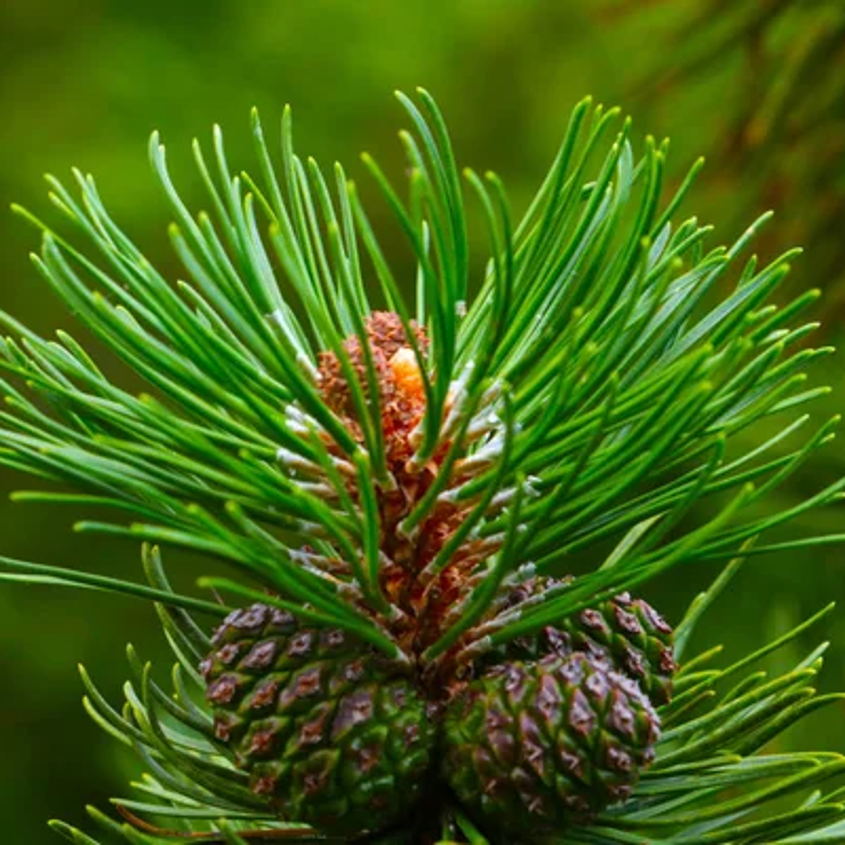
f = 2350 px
Operator: Tell me if the young green pine cone at (317, 721) would slide into a 0.01 m opening without touching the sides.
(A) Yes
(B) No
Robot: B
Operator: Can you tell how far the young green pine cone at (317, 721) is from the camera?
(A) 0.577 m
(B) 0.293 m
Robot: B
